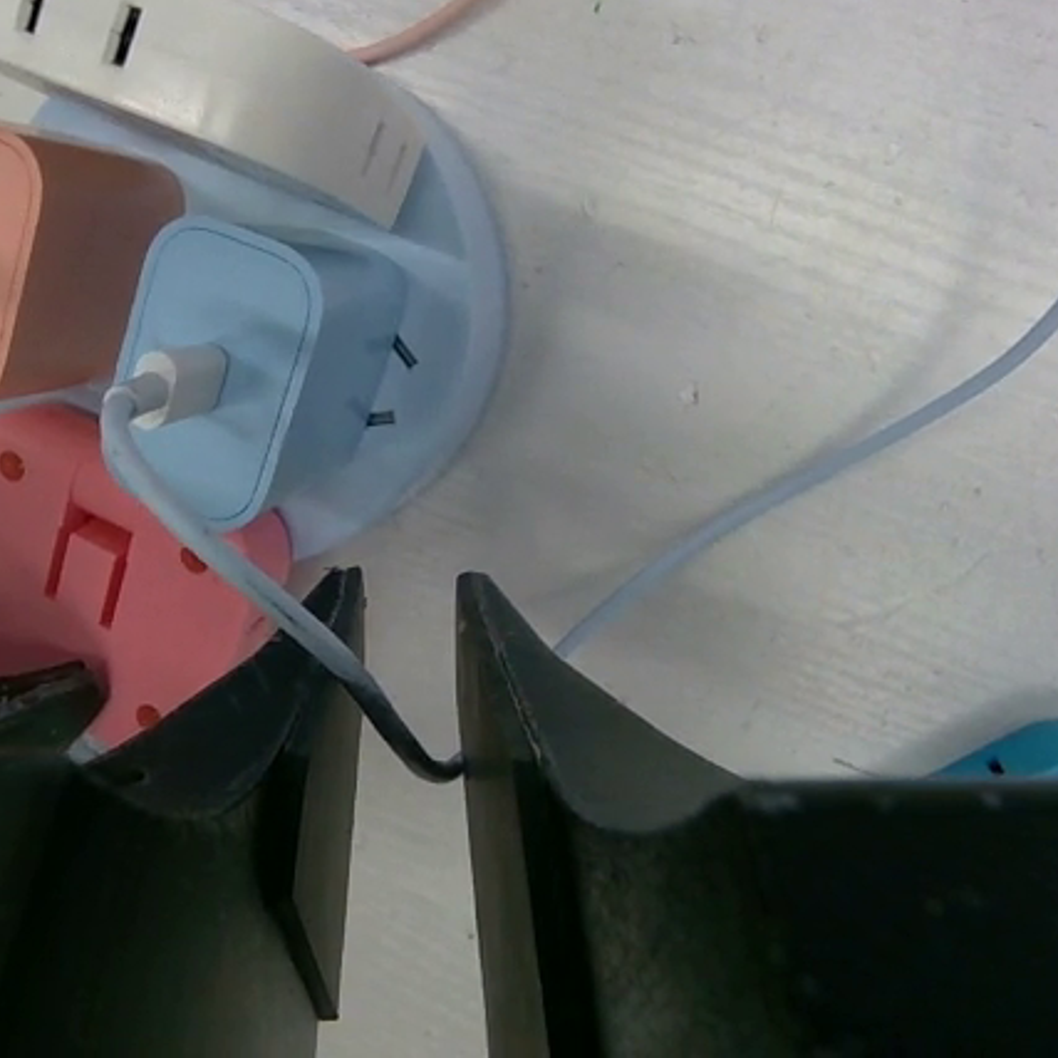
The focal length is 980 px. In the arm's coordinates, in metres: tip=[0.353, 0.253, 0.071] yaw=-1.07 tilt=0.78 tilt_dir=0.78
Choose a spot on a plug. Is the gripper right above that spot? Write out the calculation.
Plug: pixel (58, 221)
Spot straight below the gripper: (483, 529)
Gap right in the picture ≈ -0.050 m
Gap up in the picture ≈ 0.056 m
Picture right, in the arm's axes = (cos(yaw), sin(yaw)) = (cos(-1.07), sin(-1.07)) = (0.480, -0.877)
Picture up, in the arm's axes = (-sin(yaw), cos(yaw)) = (0.877, 0.480)
Move = gap right × picture right + gap up × picture up = -0.050 × (0.480, -0.877) + 0.056 × (0.877, 0.480) = (0.025, 0.071) m
Target = tip + move = (0.353, 0.253) + (0.025, 0.071) = (0.378, 0.324) m
Length of the move = √(0.025² + 0.071²) = 0.075 m
Lined up (within 0.02 m)? 0.075 ≥ 0.02, so no
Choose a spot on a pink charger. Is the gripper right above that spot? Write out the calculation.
Pink charger: pixel (58, 568)
Spot straight below the gripper: (483, 529)
Gap right in the picture ≈ -0.072 m
Gap up in the picture ≈ -0.004 m
Picture right, in the arm's axes = (cos(yaw), sin(yaw)) = (cos(-1.07), sin(-1.07)) = (0.480, -0.877)
Picture up, in the arm's axes = (-sin(yaw), cos(yaw)) = (0.877, 0.480)
Move = gap right × picture right + gap up × picture up = -0.072 × (0.480, -0.877) + (-0.004) × (0.877, 0.480) = (-0.038, 0.061) m
Target = tip + move = (0.353, 0.253) + (-0.038, 0.061) = (0.315, 0.314) m
Length of the move = √((-0.038)² + 0.061²) = 0.072 m
Lined up (within 0.02 m)? 0.072 ≥ 0.02, so no
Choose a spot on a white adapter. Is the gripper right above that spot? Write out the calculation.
White adapter: pixel (68, 18)
Spot straight below the gripper: (483, 529)
Gap right in the picture ≈ -0.034 m
Gap up in the picture ≈ 0.077 m
Picture right, in the arm's axes = (cos(yaw), sin(yaw)) = (cos(-1.07), sin(-1.07)) = (0.480, -0.877)
Picture up, in the arm's axes = (-sin(yaw), cos(yaw)) = (0.877, 0.480)
Move = gap right × picture right + gap up × picture up = -0.034 × (0.480, -0.877) + 0.077 × (0.877, 0.480) = (0.051, 0.067) m
Target = tip + move = (0.353, 0.253) + (0.051, 0.067) = (0.404, 0.320) m
Length of the move = √(0.051² + 0.067²) = 0.084 m
Lined up (within 0.02 m)? 0.084 ≥ 0.02, so no
